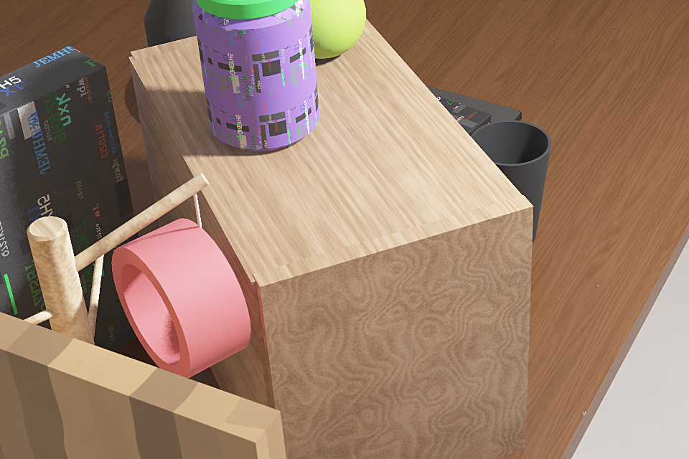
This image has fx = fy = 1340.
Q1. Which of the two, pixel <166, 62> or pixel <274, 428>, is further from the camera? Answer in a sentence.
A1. When pixel <166, 62> and pixel <274, 428> are compared by camera distance, the farther is pixel <166, 62>.

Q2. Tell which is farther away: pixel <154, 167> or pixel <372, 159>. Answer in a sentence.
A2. Between pixel <372, 159> and pixel <154, 167>, the one that lies farther from the camera is pixel <154, 167>.

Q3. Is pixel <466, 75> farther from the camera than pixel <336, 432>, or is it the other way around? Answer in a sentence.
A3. Of the two, pixel <466, 75> and pixel <336, 432>, the farther is pixel <466, 75>.

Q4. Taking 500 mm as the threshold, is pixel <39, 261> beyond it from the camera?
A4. Yes

